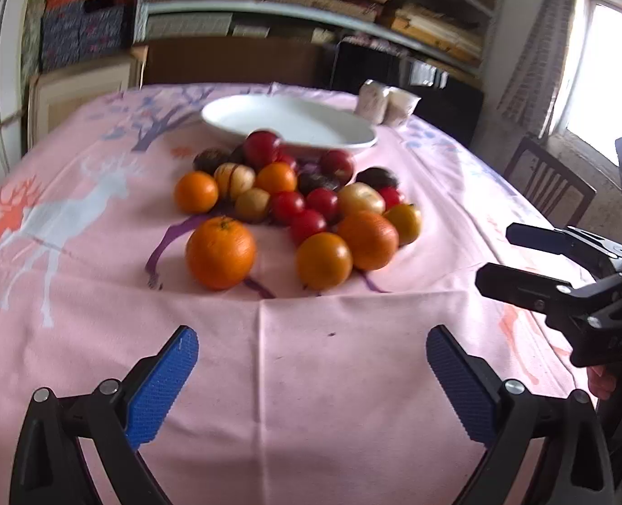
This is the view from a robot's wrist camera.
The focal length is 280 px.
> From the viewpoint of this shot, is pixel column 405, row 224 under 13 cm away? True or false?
false
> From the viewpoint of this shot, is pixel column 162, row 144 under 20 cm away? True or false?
false
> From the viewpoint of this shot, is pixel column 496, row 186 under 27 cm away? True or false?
false
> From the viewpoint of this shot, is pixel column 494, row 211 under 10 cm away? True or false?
false
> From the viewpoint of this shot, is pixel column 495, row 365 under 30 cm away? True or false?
true
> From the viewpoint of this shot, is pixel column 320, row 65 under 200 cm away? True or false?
true
